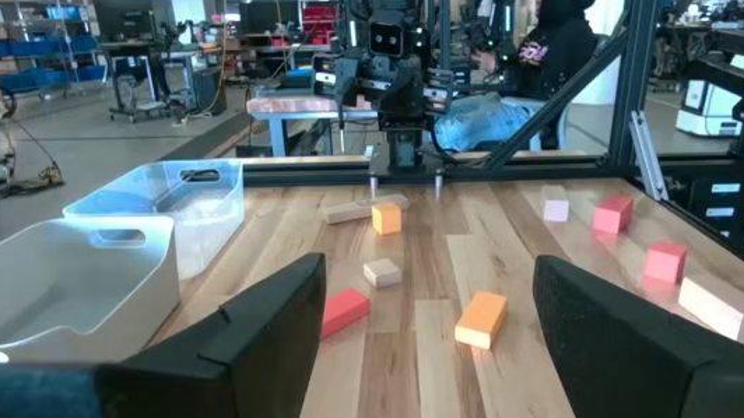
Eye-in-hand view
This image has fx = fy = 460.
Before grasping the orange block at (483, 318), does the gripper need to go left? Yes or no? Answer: No.
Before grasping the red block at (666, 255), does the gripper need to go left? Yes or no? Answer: No.
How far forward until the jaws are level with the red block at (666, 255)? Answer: About 302 millimetres.
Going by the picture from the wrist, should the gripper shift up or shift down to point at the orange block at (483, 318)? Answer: Down, in its own frame.
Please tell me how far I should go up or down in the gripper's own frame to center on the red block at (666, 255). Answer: Go 148 millimetres down.
